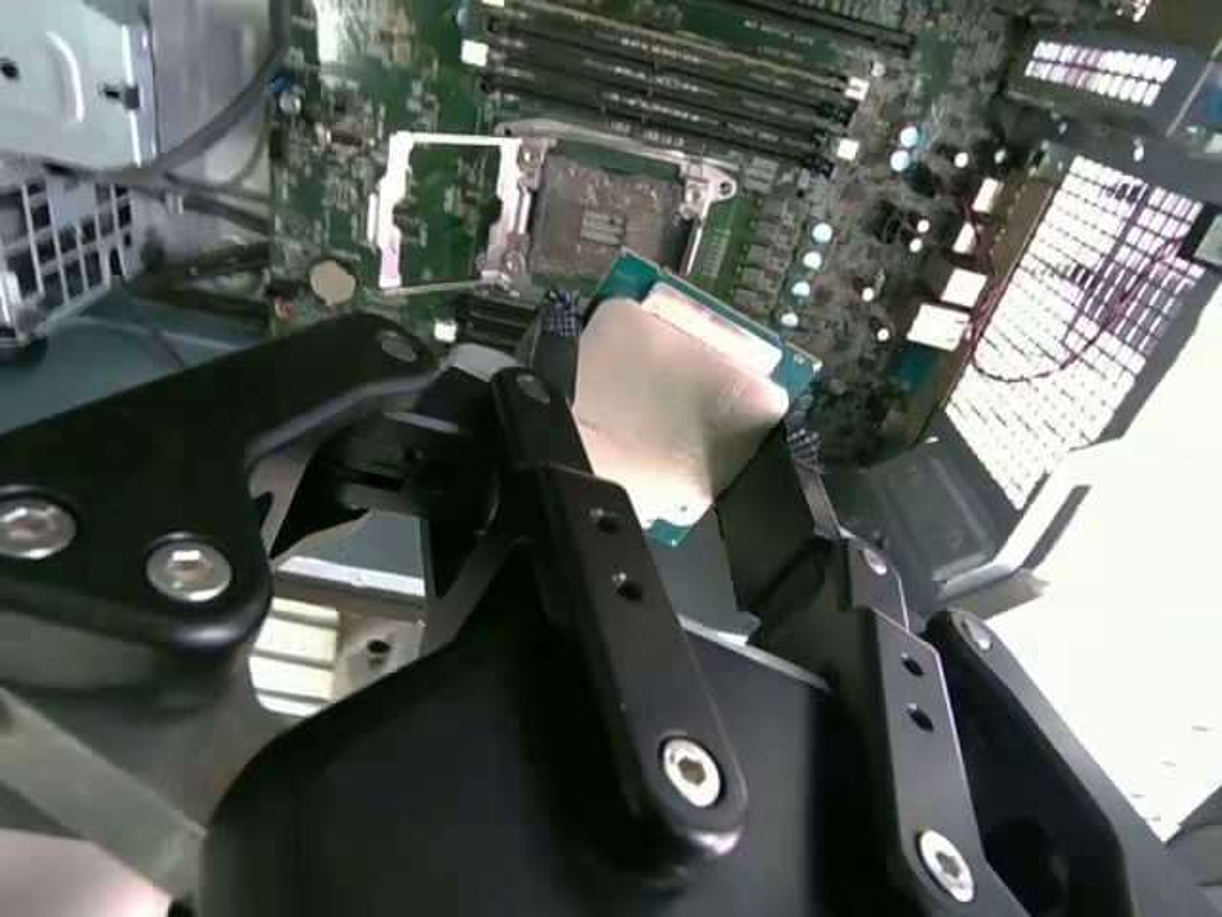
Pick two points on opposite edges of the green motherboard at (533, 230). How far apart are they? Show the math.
Real size ≈ 29.4 cm
Edge pixels: (273, 230), (948, 230)
Size in the image = 948 - 273 = 675 px
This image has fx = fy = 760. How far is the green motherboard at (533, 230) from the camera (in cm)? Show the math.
Distance = focal length × real size / size in the image = 760 × 29.4 / 675 = 33.1 cm
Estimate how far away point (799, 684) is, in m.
0.089
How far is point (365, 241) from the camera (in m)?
0.336
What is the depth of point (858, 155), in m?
0.313
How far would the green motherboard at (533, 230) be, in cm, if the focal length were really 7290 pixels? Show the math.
Distance = focal length × real size / size in the image = 7290 × 29.4 / 675 = 317.5 cm
